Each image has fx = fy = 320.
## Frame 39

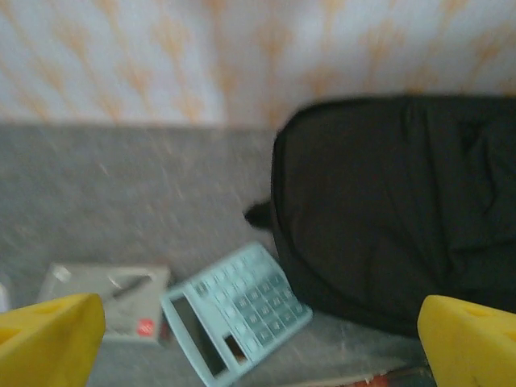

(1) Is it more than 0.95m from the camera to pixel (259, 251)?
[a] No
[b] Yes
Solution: a
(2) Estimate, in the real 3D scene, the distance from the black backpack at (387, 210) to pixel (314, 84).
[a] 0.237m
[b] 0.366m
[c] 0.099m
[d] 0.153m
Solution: a
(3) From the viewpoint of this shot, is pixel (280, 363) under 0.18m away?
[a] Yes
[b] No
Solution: b
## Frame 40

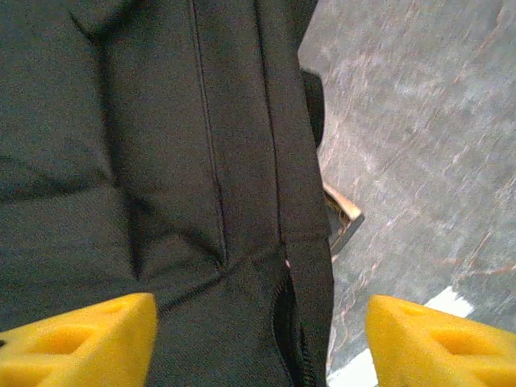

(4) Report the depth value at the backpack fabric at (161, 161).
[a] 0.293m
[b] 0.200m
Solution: b
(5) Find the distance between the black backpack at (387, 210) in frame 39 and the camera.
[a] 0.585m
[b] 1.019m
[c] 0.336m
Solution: c
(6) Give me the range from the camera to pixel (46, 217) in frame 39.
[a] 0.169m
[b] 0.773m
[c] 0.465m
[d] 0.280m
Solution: c
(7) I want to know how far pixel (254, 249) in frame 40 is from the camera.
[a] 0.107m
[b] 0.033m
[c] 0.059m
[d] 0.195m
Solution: d
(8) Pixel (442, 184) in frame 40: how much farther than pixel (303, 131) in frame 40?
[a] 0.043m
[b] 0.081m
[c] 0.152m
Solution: a
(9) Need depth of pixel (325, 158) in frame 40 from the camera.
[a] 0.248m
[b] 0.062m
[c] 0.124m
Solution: a
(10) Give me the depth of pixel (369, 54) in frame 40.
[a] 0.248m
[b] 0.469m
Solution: a
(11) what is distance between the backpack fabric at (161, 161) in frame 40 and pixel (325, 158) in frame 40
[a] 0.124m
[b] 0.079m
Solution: a
